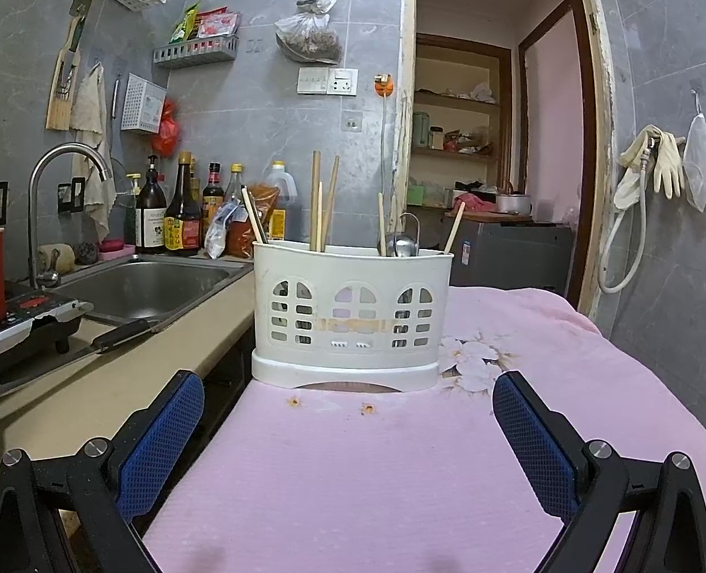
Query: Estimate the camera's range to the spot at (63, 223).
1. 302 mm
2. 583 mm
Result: 2
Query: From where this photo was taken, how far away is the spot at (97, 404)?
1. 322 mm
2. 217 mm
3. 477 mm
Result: 2
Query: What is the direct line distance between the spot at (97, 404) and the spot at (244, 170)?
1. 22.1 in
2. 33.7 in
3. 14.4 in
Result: 2
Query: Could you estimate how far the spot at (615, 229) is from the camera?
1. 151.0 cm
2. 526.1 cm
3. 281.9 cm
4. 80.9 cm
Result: 4
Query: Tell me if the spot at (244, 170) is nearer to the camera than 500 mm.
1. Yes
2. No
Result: 2
